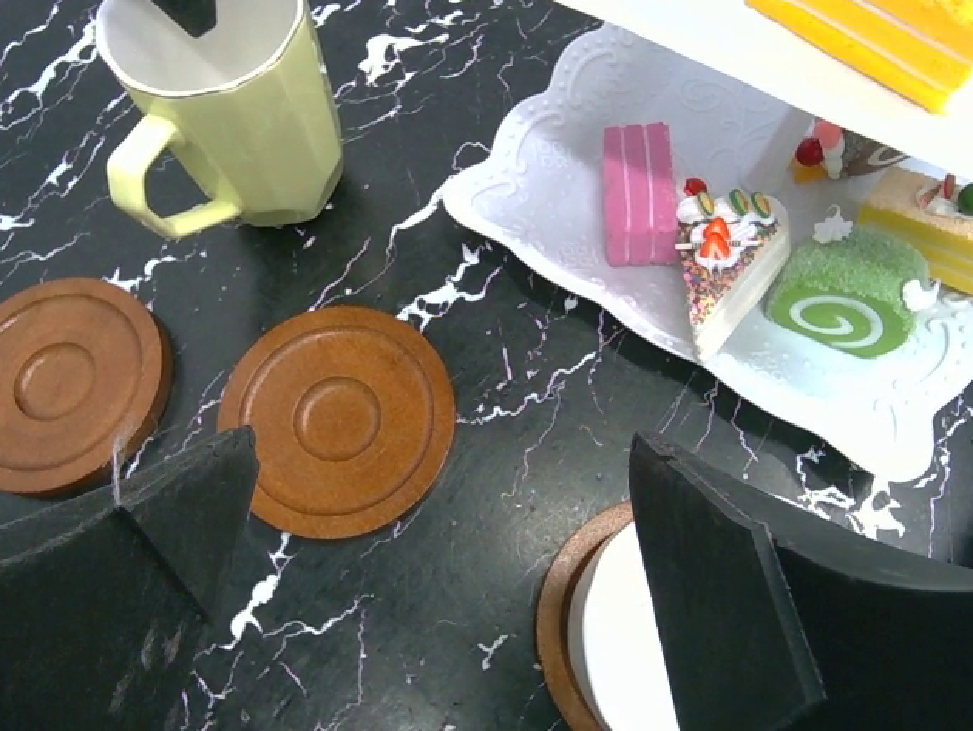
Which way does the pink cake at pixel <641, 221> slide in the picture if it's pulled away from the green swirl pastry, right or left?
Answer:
left
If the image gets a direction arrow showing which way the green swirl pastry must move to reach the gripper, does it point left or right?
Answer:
left
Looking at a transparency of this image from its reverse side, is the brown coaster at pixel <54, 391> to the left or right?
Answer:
right
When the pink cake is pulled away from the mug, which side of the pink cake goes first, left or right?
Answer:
right
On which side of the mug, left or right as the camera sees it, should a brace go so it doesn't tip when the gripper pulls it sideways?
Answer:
right
